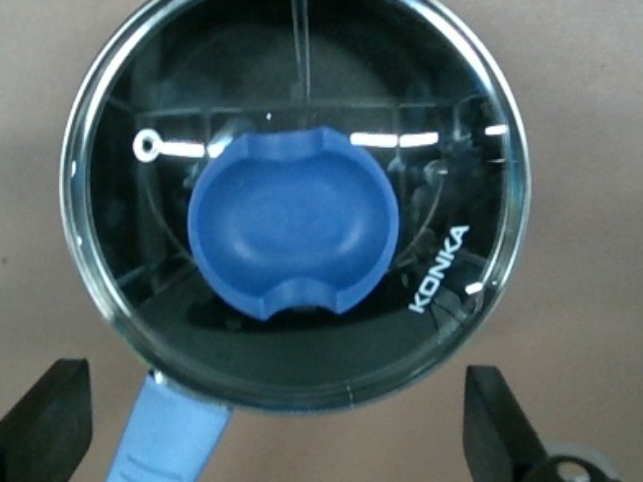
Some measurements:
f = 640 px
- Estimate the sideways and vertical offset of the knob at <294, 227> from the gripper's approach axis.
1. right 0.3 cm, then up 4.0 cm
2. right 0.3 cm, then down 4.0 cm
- 1
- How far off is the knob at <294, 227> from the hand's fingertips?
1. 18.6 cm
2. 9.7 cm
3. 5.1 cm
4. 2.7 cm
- 3
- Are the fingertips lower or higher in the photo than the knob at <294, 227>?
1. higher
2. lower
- 2
